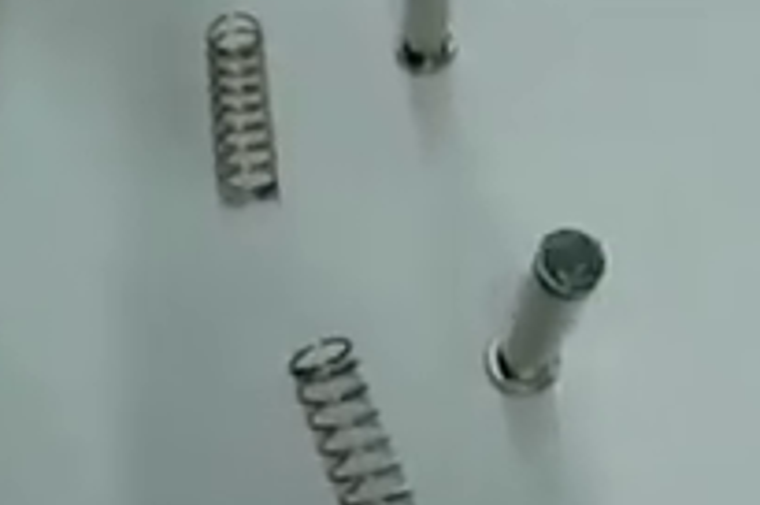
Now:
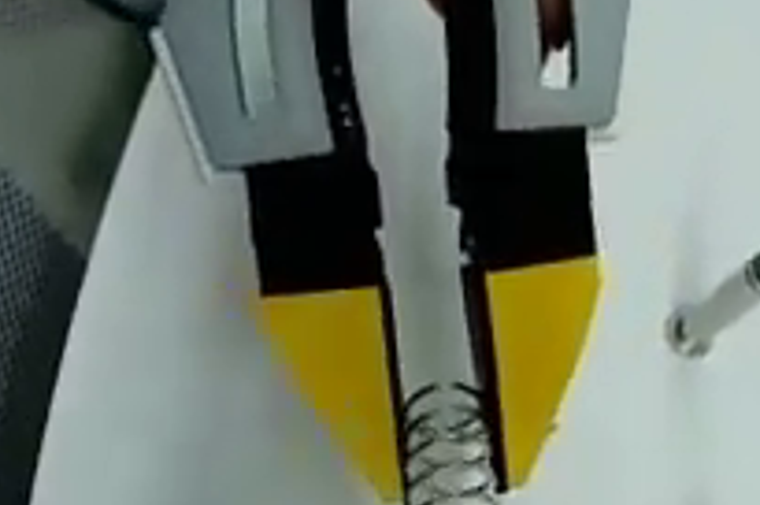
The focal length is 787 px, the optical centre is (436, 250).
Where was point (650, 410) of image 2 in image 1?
[397, 142]
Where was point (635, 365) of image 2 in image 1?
[367, 102]
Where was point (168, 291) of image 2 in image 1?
out of view
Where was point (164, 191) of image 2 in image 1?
out of view
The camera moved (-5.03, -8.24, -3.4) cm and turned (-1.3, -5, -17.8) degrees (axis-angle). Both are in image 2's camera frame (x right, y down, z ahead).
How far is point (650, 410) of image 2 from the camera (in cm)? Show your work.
Same point in image 1: (397, 142)
Lens distortion: too large to triangulate
Estimated depth ≈ 23.9 cm
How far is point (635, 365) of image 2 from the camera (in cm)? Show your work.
Same point in image 1: (367, 102)
Lens distortion: small
With the camera's turn undone = (367, 102) rotated by (1.3, 5, 17.8) degrees = (486, 80)
Shift in y = 80 - 365 = -285 px
Pixels from centre = 80 - 250 = -170 px
Depth = (focal length · move down - pixels from centre · move ahead) / shift = (787 · (-8.24) - (-170) · (-3.4)) / (-285) = (-6484.88 - 578) / (-285) = -7062.88 / (-285) = 24.8 cm
